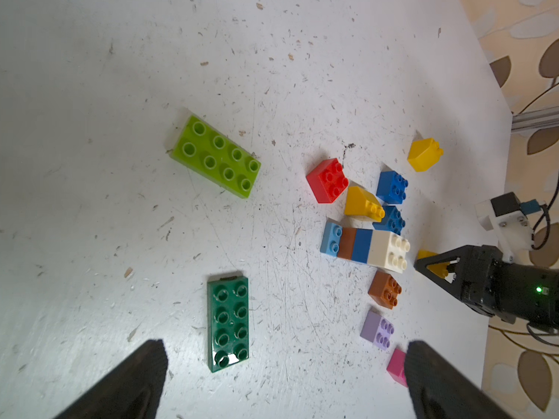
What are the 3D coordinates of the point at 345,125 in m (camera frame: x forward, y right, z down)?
(0.283, 0.075, -0.090)

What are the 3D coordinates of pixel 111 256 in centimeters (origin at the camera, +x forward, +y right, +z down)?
(16.0, -10.6, 2.8)

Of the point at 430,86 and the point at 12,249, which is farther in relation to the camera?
the point at 430,86

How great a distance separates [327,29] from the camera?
26.6 cm

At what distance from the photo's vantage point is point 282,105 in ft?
0.766

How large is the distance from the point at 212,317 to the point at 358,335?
0.197 meters

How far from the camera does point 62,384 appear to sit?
14.7 centimetres

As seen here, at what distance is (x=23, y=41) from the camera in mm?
138

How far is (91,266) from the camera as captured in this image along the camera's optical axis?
154 mm

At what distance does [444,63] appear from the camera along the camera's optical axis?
1.397ft

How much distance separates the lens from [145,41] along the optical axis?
0.170 meters

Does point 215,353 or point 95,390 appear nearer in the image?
point 95,390

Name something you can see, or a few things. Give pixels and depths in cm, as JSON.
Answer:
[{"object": "dark green plate", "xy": [228, 322], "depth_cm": 19.4}]

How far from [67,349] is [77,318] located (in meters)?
0.017

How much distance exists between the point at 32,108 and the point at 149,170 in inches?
2.47

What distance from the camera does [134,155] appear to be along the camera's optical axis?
16.7 centimetres

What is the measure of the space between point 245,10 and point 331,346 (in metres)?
0.317

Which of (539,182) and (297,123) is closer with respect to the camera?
(297,123)
